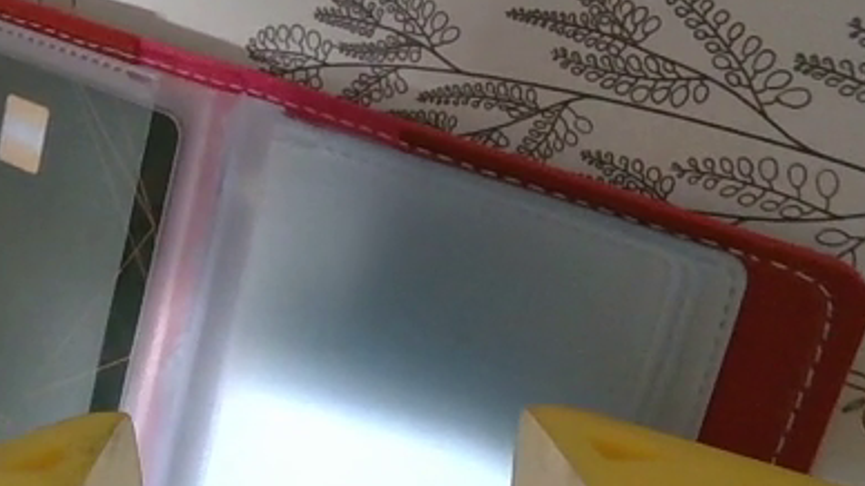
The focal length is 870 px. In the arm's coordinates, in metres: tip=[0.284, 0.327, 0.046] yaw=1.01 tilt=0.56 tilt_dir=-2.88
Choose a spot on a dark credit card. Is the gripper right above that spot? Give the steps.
Dark credit card: at (25, 175)
Spot straight below the gripper: (417, 359)
Error right in the picture ≈ -0.063 m
Error up in the picture ≈ 0.024 m
Picture right, in the arm's axes = (cos(yaw), sin(yaw)) = (cos(1.01), sin(1.01)) = (0.532, 0.847)
Picture up, in the arm's axes = (-sin(yaw), cos(yaw)) = (-0.847, 0.532)
Move = error right × picture right + error up × picture up = -0.063 × (0.532, 0.847) + 0.024 × (-0.847, 0.532) = (-0.054, -0.041) m
New position = tip + move = (0.284, 0.327) + (-0.054, -0.041) = (0.230, 0.286) m
Length of the move = √((-0.054)² + (-0.041)²) = 0.068 m
Lined up (within 0.02 m)? 0.068 ≥ 0.02, so no
